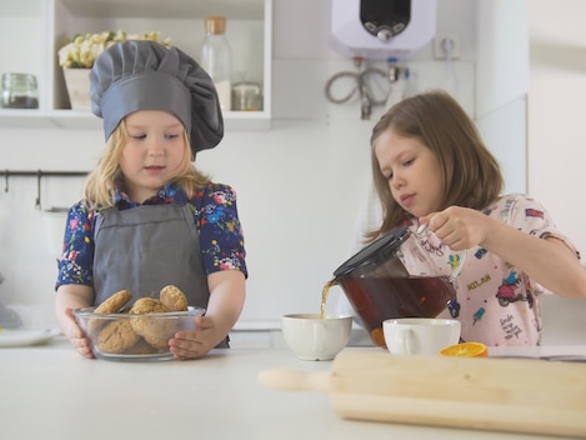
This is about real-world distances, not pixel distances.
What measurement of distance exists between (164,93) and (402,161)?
1.41 ft

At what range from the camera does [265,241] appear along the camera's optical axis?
2284 mm

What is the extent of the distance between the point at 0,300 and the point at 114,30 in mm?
891

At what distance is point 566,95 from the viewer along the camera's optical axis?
1.81 m

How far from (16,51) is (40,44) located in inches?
3.0

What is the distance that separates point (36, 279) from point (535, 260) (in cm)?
166

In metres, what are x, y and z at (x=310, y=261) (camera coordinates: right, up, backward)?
(0.05, -0.13, -2.28)

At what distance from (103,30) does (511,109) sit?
125cm

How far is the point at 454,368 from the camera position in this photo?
53 centimetres

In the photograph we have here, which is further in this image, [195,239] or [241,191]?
[241,191]

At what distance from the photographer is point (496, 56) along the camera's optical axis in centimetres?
209

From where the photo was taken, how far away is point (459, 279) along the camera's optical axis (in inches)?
49.3

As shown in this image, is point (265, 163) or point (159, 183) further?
point (265, 163)

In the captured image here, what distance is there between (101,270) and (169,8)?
122 centimetres

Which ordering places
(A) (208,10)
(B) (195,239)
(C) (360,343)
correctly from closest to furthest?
(B) (195,239) < (C) (360,343) < (A) (208,10)

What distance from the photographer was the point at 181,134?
48.0 inches

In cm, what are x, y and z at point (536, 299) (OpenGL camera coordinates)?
(43, -14, -128)

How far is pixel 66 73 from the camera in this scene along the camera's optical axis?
1965 millimetres

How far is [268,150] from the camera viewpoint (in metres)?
2.28

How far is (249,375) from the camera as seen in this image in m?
0.75

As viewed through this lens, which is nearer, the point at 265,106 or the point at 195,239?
the point at 195,239

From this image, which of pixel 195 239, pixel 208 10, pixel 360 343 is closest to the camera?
pixel 195 239

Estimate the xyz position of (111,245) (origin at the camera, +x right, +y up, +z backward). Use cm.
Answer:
(-29, -4, -119)
